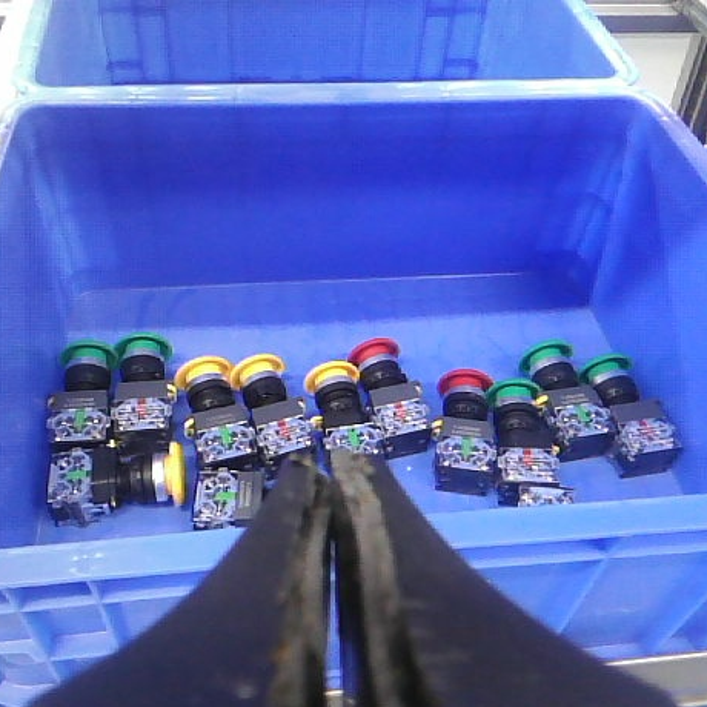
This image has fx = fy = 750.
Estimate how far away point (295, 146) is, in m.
0.501
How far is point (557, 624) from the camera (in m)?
0.358
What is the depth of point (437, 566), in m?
0.080
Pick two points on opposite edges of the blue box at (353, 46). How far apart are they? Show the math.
True span ~ 42.7 cm
Endpoints: (22, 46), (618, 46)
Apparent span = 618 - 22 = 596 px
